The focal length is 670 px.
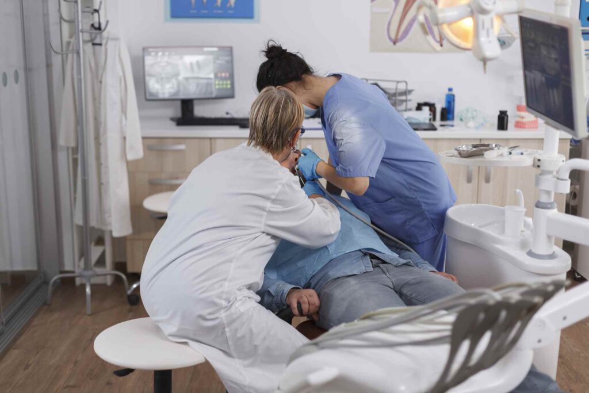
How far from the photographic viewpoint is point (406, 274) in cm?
188

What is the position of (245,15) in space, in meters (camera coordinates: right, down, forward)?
(-0.29, -1.05, 3.89)

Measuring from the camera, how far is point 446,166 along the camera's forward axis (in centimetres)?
367

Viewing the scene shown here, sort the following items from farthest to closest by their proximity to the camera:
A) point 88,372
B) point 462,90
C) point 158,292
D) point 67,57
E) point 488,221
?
point 462,90 → point 67,57 → point 88,372 → point 488,221 → point 158,292

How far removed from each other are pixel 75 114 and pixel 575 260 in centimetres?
278

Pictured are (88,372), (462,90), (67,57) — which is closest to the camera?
(88,372)

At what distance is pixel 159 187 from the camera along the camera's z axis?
359cm

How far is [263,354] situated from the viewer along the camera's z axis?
166 centimetres

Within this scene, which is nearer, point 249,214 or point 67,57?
point 249,214

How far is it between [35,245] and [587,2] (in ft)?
11.0

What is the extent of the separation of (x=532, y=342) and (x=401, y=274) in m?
0.68

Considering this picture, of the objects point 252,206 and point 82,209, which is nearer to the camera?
point 252,206

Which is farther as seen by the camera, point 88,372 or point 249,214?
point 88,372

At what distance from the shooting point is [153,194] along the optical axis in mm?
3574

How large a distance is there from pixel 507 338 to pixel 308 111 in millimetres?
1331

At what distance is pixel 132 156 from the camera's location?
334 centimetres

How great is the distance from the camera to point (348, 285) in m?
1.80

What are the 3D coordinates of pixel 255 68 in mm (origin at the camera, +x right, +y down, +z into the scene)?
(-230, -755, 3951)

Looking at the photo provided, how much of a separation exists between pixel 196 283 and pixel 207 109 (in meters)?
2.51

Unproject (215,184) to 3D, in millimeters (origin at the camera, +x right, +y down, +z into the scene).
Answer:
(-200, -29, 1699)

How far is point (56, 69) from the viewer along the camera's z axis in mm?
3469

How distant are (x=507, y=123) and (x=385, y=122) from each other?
1.69 meters

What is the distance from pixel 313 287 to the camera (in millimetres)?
1899
